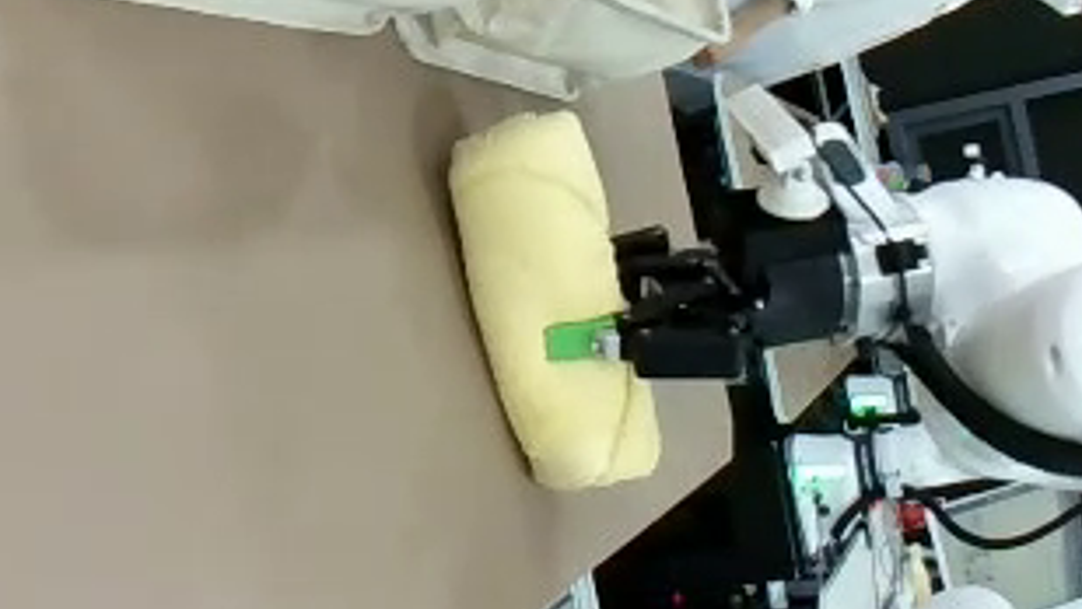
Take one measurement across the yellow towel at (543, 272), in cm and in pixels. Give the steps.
Actual span ≈ 20.5 cm
Edge pixels: (508, 119), (593, 483)
Apparent span = √((593 − 508)² + (483 − 119)²) = 374 px
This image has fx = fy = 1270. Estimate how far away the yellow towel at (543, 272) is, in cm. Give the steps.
Distance from the camera = focal length × actual span ÷ apparent span = 1270 × 20.5 ÷ 374 = 69.6 cm
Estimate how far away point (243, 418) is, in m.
0.481
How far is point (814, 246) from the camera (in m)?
0.685
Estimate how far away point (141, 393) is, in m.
0.430
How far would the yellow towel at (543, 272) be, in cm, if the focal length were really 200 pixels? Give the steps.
Distance from the camera = focal length × actual span ÷ apparent span = 200 × 20.5 ÷ 374 = 11.0 cm
